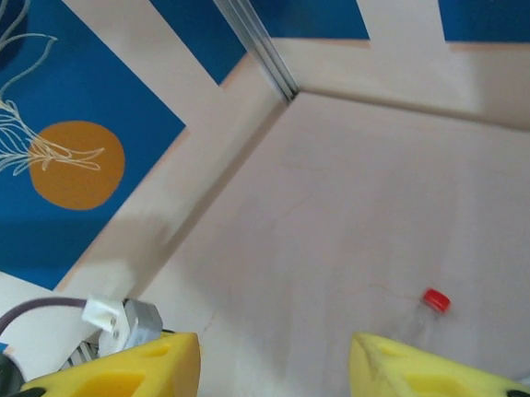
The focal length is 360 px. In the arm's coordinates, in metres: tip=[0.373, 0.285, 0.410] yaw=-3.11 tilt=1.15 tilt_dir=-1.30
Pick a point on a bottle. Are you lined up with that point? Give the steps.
Bottle: at (413, 332)
Where the gripper would land if lowered straight down: below the image
Offset right in the image: about -0.015 m
Offset up in the image: about 0.122 m
Image right, in the arm's axes = (cos(yaw), sin(yaw)) = (cos(-3.11), sin(-3.11)) = (-1.000, -0.032)
Image up, in the arm's axes = (-sin(yaw), cos(yaw)) = (0.032, -1.000)
Move = offset right * image right + offset up * image up = -0.015 * (-1.000, -0.032) + 0.122 * (0.032, -1.000) = (0.019, -0.122) m
Goal = tip + move = (0.373, 0.285) + (0.019, -0.122) = (0.392, 0.163) m
Length of the move = sqrt(0.019^2 + (-0.122)^2) = 0.123 m
Lined up (within 0.02 m)? 0.123 >= 0.02, so no
